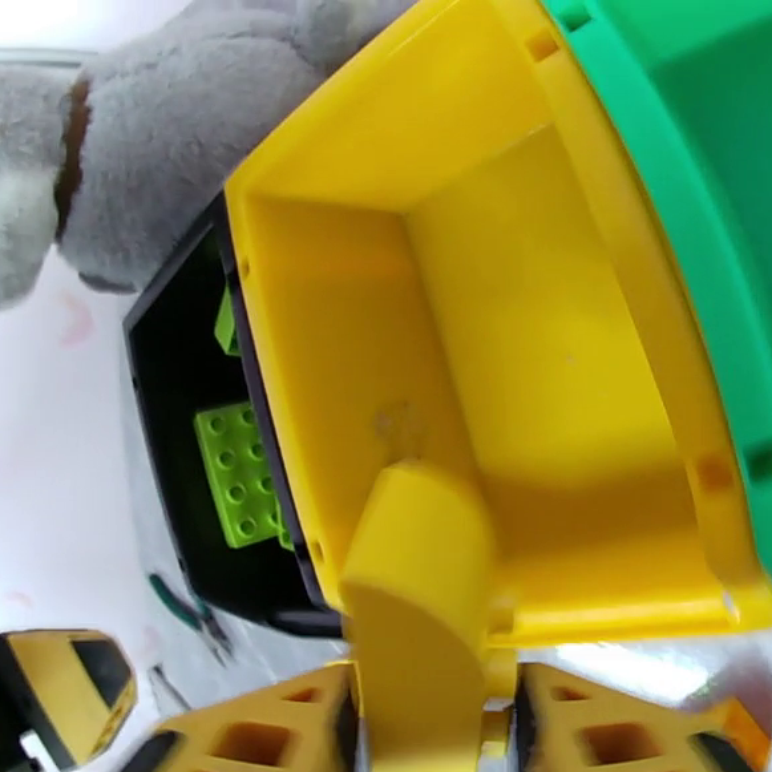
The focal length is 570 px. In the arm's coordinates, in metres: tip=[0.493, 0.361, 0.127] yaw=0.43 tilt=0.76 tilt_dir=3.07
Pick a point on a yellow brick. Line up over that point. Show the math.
Yellow brick: pixel (417, 597)
Where the gripper would land: (445, 686)
Gap right in the image ~ 0.008 m (as if seen from straight overhead; perspective puts the point's pixel left of the landing spot)
Gap up in the image ~ 0.026 m
Image right, in the arm's axes = (cos(yaw), sin(yaw)) = (cos(0.43), sin(0.43)) = (0.909, 0.417)
Image up, in the arm's axes = (-sin(yaw), cos(yaw)) = (-0.417, 0.909)
Move = gap right * image right + gap up * image up = 0.008 * (0.909, 0.417) + 0.026 * (-0.417, 0.909) = (-0.004, 0.027) m
New position = tip + move = (0.493, 0.361) + (-0.004, 0.027) = (0.489, 0.388) m
Length of the move = sqrt((-0.004)**2 + 0.027**2) = 0.027 m
Already lined up (within 0.02 m)? 0.027 >= 0.02, so no
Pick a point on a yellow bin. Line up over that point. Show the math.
Yellow bin: pixel (549, 372)
Where the gripper would land: (445, 686)
Gap right in the image ~ -0.039 m (as if seen from straight overhead; perspective puts the point's pixel right of the landing spot)
Gap up in the image ~ 0.047 m
Image right, in the arm's axes = (cos(yaw), sin(yaw)) = (cos(0.43), sin(0.43)) = (0.909, 0.417)
Image up, in the arm's axes = (-sin(yaw), cos(yaw)) = (-0.417, 0.909)
Move = gap right * image right + gap up * image up = -0.039 * (0.909, 0.417) + 0.047 * (-0.417, 0.909) = (-0.055, 0.026) m
New position = tip + move = (0.493, 0.361) + (-0.055, 0.026) = (0.438, 0.387) m
Length of the move = sqrt((-0.055)**2 + 0.026**2) = 0.061 m
Already lined up (within 0.02 m)? 0.061 >= 0.02, so no
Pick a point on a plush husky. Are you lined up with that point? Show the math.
Plush husky: pixel (152, 146)
Where the gripper would land: (445, 686)
Gap right in the image ~ -0.160 m
Gap up in the image ~ 0.139 m
Image right, in the arm's axes = (cos(yaw), sin(yaw)) = (cos(0.43), sin(0.43)) = (0.909, 0.417)
Image up, in the arm's axes = (-sin(yaw), cos(yaw)) = (-0.417, 0.909)
Move = gap right * image right + gap up * image up = -0.160 * (0.909, 0.417) + 0.139 * (-0.417, 0.909) = (-0.203, 0.060) m
New position = tip + move = (0.493, 0.361) + (-0.203, 0.060) = (0.290, 0.421) m
Length of the move = sqrt((-0.203)**2 + 0.060**2) = 0.212 m
Lined up (within 0.02 m)? 0.212 >= 0.02, so no
